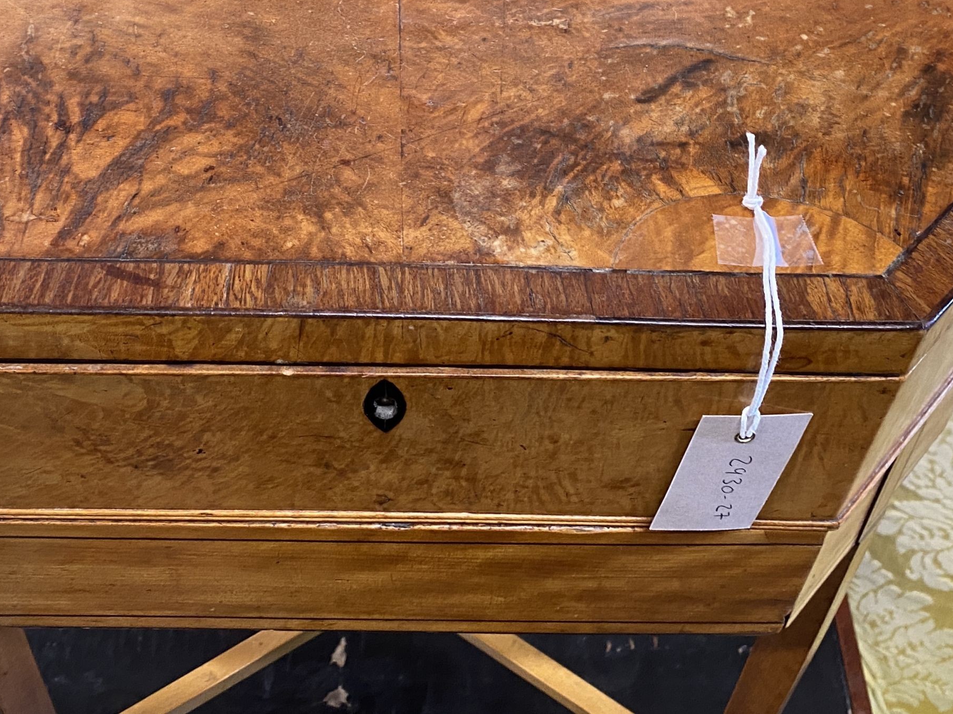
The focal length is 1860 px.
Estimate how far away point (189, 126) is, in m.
0.613
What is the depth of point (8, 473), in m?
0.614
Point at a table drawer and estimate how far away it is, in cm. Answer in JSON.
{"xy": [336, 436], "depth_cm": 60.2}
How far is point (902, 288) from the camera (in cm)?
57.2
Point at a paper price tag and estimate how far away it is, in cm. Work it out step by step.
Position in the image: (729, 474)
Edges: (651, 529), (811, 412)
Apparent size = √((811 − 651)² + (529 − 412)²) = 198 px
Actual size ≈ 6.5 cm
Distance from the camera = focal length × actual size / apparent size = 1860 × 6.5 / 198 = 61.1 cm
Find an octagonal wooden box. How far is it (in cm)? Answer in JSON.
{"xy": [384, 143], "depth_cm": 60.8}
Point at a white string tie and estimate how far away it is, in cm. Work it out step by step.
Position in the image: (768, 287)
Edges: (746, 442), (753, 135)
Apparent size = √((753 − 746)² + (442 − 135)²) = 307 px
Actual size ≈ 9.5 cm
Distance from the camera = focal length × actual size / apparent size = 1860 × 9.5 / 307 = 57.6 cm
